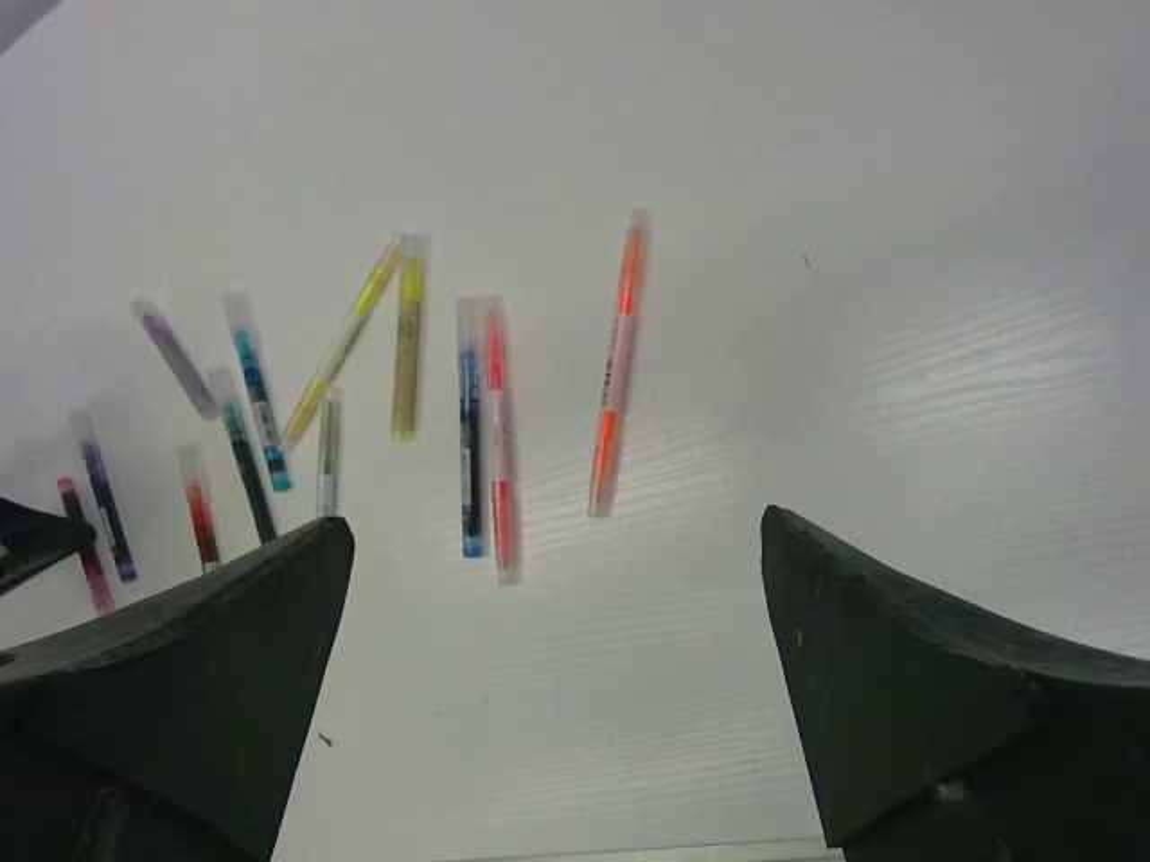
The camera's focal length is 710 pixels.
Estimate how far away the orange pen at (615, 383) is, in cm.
35.3
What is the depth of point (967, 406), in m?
0.288
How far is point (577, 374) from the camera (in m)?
0.362
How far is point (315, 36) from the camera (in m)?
0.463
